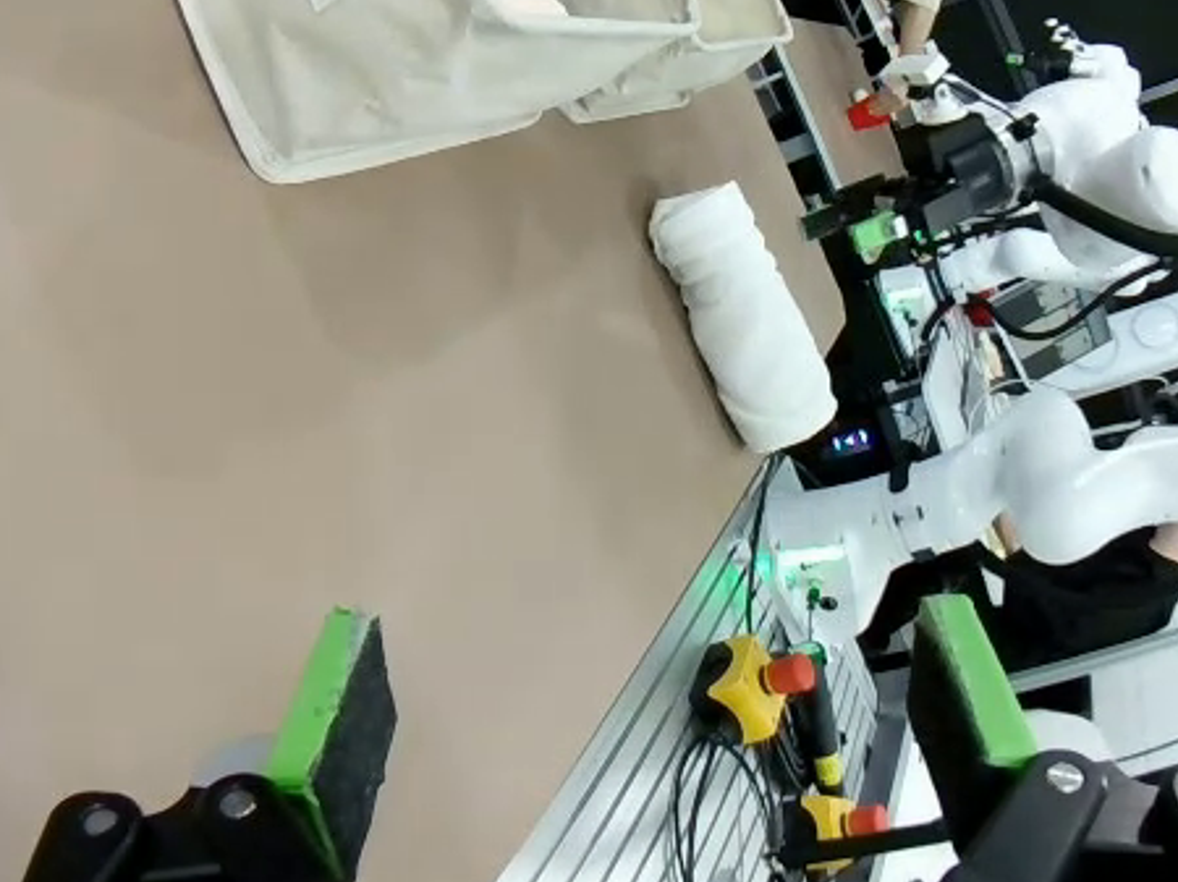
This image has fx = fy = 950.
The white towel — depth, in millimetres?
~712 millimetres.

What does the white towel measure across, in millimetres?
~79 millimetres.

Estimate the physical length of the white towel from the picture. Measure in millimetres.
~207 millimetres.

